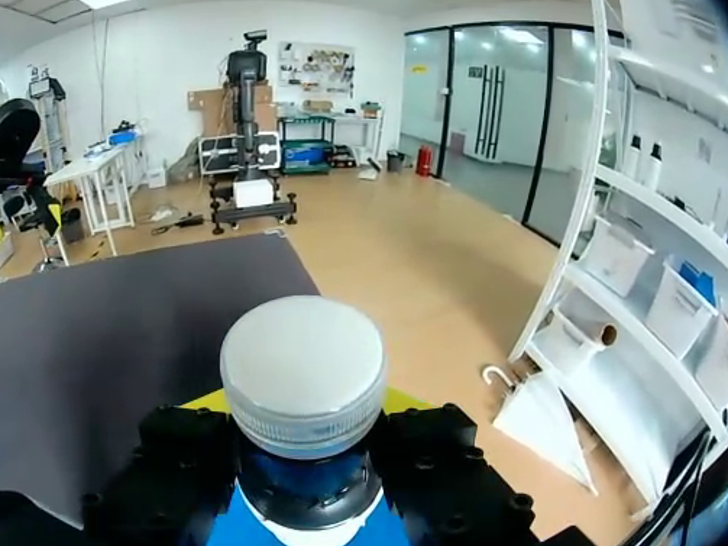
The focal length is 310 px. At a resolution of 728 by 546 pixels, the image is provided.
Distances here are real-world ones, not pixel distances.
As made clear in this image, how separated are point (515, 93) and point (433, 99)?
4.608 feet

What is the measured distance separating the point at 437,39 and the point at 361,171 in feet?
7.65

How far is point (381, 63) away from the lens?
388.1cm

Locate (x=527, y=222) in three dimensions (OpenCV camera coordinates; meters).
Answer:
(1.834, -0.554, 3.034)

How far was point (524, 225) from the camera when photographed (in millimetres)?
3073

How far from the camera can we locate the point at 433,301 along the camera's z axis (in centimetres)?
177.5

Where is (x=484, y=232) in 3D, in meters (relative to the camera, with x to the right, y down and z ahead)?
(1.146, -0.379, 2.737)

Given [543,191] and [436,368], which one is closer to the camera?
[436,368]

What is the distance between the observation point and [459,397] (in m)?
1.22

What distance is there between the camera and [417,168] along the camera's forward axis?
13.723 feet

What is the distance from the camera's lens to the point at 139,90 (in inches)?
99.95

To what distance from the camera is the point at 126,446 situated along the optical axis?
187 millimetres

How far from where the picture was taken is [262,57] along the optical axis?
1.79 metres

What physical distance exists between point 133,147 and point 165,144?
468mm

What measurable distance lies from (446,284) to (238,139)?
185.3cm

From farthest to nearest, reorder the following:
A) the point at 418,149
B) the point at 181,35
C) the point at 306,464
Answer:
the point at 418,149 → the point at 181,35 → the point at 306,464

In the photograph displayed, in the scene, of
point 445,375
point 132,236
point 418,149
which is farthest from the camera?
point 418,149

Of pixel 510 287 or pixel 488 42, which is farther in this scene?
pixel 488 42

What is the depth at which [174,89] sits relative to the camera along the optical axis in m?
2.78

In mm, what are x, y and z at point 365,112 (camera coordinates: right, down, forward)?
(83, -2352, 4066)

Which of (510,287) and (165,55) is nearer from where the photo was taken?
(510,287)

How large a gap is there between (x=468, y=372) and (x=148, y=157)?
4.17 meters

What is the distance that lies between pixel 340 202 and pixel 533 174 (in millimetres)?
2105
